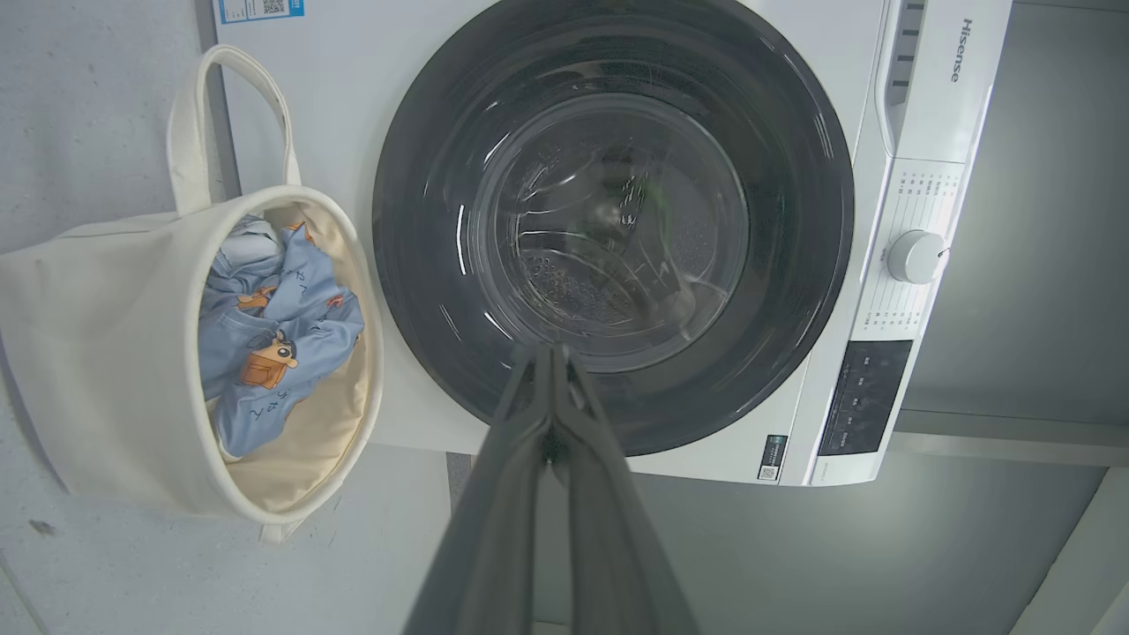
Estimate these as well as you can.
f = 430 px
Question: Using only one horizontal arrow key, which one, right or left, walks a crosshair from the handle onto the round white dial?
Answer: right

Question: A hand sweeping in sideways from the left side of the frame would come level with which one first, the round white dial or the handle?
Answer: the handle

